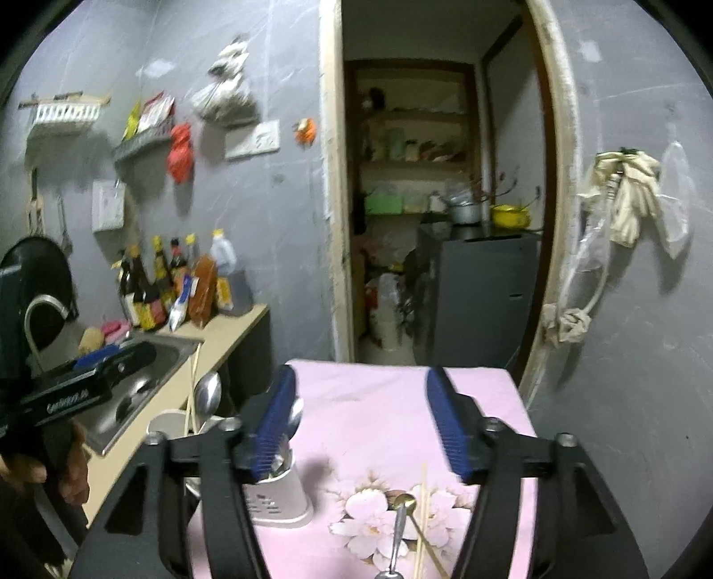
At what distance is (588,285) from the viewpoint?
2.032 feet

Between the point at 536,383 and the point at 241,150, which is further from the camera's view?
the point at 536,383

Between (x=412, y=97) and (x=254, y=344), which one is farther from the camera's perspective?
(x=412, y=97)

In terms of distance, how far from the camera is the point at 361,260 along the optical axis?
5.707ft

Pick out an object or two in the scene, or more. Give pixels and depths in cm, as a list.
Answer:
- tablecloth (401, 401): 44.8 cm

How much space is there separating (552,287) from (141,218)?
4.851 ft

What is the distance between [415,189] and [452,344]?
4.011 ft

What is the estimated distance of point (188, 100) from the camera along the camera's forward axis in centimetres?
58.1

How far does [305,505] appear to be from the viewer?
25.2cm

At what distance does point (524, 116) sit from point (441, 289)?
1033 mm

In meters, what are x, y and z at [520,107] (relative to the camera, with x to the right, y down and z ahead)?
(0.851, -1.019, 0.985)

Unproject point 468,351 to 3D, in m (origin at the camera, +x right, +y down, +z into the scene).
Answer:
(0.538, 0.250, 1.262)

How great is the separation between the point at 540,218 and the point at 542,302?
0.504m

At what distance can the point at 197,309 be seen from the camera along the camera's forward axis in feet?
2.275

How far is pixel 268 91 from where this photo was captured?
0.574 m

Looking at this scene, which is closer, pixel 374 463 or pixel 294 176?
pixel 374 463

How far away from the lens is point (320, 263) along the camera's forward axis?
77.7 centimetres

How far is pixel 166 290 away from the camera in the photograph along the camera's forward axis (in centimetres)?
73.5
